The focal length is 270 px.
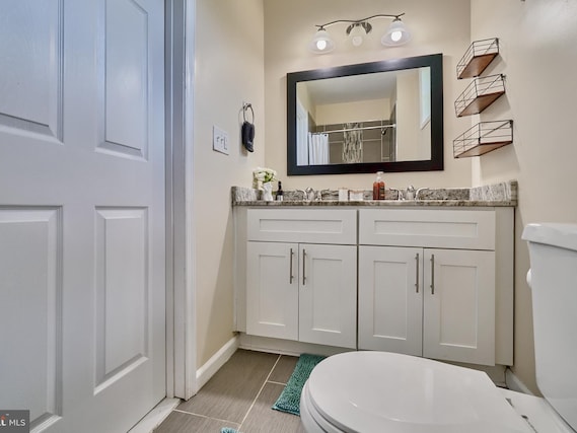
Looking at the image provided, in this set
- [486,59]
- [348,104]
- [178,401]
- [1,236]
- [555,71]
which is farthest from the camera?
[348,104]

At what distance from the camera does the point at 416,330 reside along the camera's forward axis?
1.31m

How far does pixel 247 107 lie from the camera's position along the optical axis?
1.75 m

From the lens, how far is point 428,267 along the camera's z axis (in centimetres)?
130

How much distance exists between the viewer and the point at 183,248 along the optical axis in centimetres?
115

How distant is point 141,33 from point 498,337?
196 cm

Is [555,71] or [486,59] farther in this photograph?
[486,59]

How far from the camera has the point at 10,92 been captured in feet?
2.13

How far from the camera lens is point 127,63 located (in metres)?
0.96

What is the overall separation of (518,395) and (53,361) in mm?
1183

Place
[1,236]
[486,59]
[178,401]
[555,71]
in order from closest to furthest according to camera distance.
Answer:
[1,236]
[555,71]
[178,401]
[486,59]

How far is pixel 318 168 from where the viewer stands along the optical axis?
1971 millimetres

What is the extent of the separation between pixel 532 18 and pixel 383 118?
88 centimetres

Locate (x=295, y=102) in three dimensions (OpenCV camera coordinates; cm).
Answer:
(5, -84, 202)

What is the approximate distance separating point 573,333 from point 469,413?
26 cm

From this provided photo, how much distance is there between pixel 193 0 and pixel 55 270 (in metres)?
1.19

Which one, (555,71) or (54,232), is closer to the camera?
(54,232)

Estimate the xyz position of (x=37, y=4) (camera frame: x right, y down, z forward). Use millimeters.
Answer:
(-653, -549, 693)

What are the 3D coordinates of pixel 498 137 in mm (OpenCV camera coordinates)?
(1005, -379, 1323)

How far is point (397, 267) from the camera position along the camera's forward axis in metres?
1.35

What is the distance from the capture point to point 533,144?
3.49ft

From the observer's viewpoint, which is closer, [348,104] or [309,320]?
[309,320]

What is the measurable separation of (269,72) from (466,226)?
1.69 m
